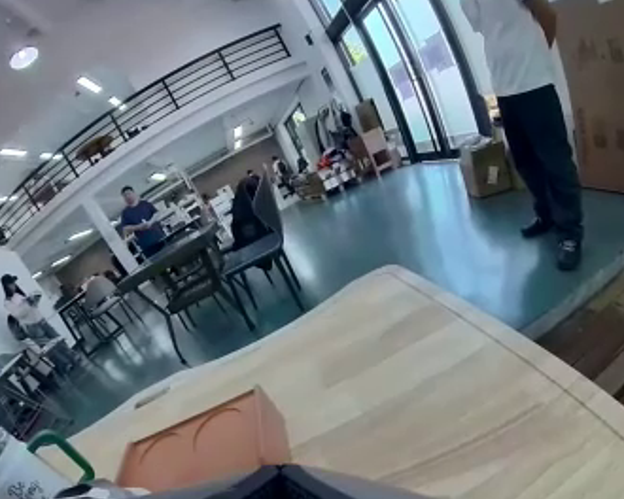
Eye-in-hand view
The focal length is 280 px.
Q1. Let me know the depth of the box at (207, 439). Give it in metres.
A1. about 0.29 m

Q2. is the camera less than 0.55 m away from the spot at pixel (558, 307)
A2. no

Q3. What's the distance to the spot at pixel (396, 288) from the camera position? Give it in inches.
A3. about 22 in

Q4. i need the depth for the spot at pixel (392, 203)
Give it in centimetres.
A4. about 299 cm

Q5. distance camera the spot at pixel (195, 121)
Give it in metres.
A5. about 5.27 m

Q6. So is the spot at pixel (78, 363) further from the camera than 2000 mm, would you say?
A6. yes

